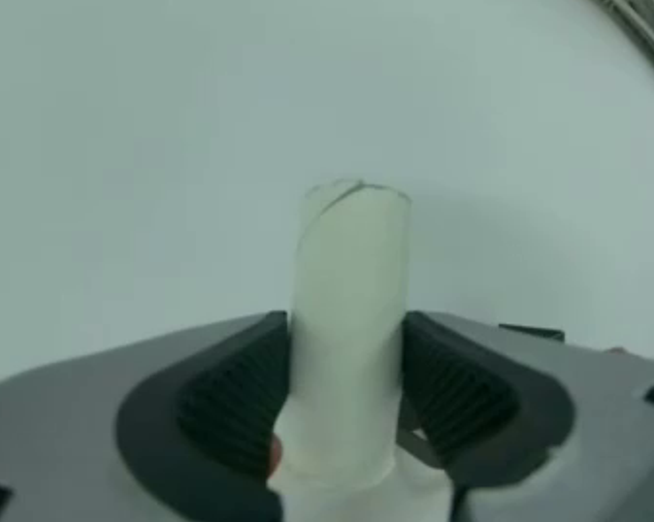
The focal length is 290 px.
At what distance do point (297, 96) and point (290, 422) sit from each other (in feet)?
0.915

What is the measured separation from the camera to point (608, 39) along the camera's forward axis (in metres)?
0.679

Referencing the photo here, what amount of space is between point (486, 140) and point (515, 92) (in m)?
0.157

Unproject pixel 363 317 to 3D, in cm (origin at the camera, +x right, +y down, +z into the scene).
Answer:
(1.4, 2.1, 11.3)

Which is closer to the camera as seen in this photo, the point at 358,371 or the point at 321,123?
the point at 358,371

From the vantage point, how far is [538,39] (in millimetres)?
444

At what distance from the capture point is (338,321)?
0.114m

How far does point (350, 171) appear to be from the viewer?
284mm

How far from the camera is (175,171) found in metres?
0.237

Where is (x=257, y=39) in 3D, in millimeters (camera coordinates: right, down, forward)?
(-84, -237, 258)

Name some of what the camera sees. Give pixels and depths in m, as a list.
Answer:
- bare cardboard tube [352,264]: 0.110 m

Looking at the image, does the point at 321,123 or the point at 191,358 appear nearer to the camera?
the point at 191,358

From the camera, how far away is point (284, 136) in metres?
0.266

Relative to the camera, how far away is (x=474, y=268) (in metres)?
0.326

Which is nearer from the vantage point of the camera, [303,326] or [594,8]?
[303,326]

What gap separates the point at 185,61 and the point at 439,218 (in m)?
0.324

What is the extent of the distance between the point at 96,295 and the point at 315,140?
24.3cm

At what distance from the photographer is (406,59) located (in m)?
0.315
